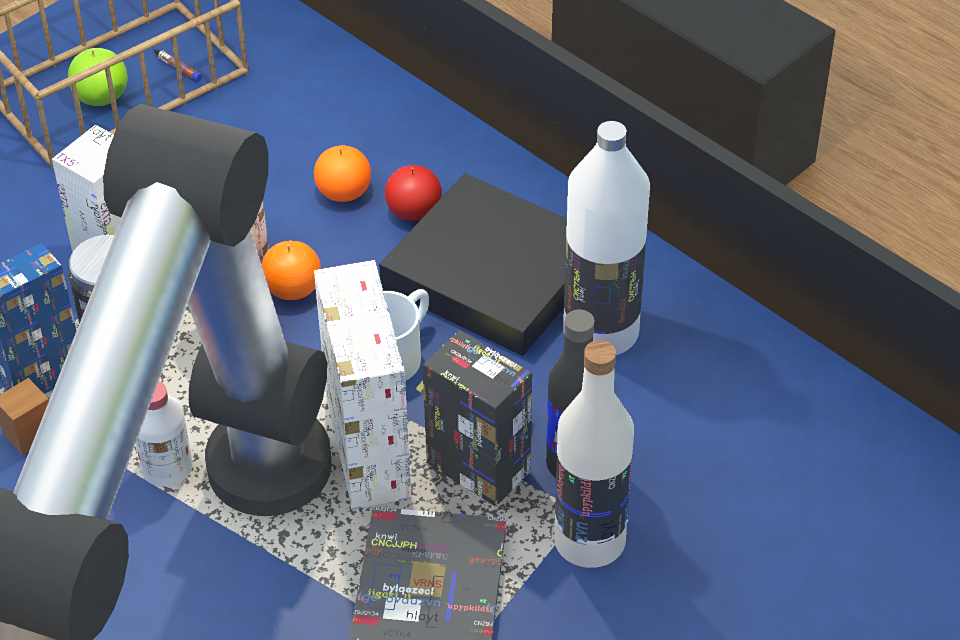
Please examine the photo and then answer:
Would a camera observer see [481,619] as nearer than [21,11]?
Yes

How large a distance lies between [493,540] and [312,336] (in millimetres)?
367

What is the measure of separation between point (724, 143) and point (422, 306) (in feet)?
3.808

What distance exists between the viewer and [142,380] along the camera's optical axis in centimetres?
173.2

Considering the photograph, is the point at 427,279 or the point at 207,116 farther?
the point at 207,116

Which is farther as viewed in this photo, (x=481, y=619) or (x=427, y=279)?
(x=427, y=279)

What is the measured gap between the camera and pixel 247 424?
212.9 centimetres

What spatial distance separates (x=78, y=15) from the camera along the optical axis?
105.80 inches

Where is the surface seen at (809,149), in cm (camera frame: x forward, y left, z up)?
(351.4, -55.8, 28.9)

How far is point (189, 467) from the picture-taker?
225.7cm

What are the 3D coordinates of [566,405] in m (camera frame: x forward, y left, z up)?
(2.157, -0.090, -0.089)

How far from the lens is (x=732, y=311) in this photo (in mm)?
2418

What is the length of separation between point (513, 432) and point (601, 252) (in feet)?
0.741

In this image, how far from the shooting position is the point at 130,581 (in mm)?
2169

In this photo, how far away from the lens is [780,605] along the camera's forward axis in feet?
7.031

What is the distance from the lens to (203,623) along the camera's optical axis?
213.3cm

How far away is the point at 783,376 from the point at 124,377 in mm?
898
